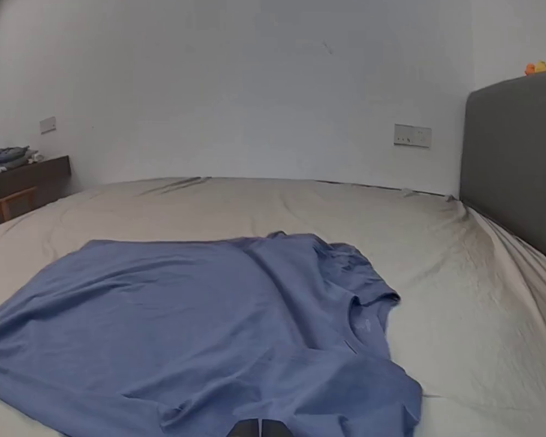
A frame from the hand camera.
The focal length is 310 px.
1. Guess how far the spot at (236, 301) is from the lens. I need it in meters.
0.421
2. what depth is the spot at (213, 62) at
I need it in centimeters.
143.8
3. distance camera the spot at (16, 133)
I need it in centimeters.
179.8
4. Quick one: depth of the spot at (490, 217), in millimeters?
958
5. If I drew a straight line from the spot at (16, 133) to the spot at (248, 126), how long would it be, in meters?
1.832
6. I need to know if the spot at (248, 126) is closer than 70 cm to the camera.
Nope
